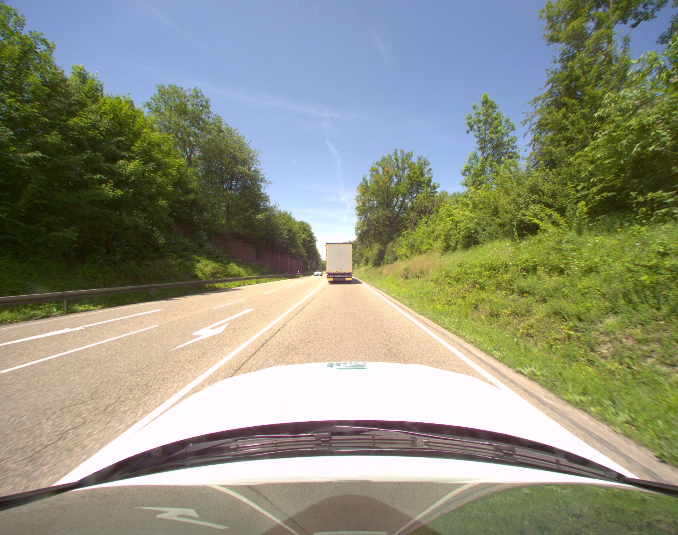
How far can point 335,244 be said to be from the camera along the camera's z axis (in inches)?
936

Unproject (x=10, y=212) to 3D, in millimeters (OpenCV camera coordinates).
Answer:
(-12929, -2049, 9834)

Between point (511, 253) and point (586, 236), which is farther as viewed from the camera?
point (511, 253)

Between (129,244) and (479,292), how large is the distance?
20589 mm

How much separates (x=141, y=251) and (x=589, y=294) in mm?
22879

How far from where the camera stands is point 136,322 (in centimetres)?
744

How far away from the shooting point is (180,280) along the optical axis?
18.5 m

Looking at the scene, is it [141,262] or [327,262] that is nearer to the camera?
[141,262]

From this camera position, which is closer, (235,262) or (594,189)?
(594,189)

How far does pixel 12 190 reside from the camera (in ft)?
33.3

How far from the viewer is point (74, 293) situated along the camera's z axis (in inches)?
381

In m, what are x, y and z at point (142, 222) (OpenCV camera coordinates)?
(-14.57, -3.12, 18.34)

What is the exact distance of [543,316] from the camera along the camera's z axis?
17.8ft

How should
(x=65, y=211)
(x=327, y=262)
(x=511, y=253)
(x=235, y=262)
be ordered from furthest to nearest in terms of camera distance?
(x=235, y=262), (x=327, y=262), (x=65, y=211), (x=511, y=253)

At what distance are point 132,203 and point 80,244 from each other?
12.3 feet

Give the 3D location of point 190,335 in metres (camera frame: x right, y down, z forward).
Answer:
(-3.54, 1.58, 5.85)

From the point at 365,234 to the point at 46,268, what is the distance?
149 ft

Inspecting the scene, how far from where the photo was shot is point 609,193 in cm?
680

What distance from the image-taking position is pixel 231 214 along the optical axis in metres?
35.6

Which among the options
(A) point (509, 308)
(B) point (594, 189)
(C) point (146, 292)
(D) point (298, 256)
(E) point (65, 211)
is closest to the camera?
(A) point (509, 308)

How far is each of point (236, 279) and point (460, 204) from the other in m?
19.7

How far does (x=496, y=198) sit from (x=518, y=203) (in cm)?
249

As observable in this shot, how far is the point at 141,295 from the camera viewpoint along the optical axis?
13.1 m
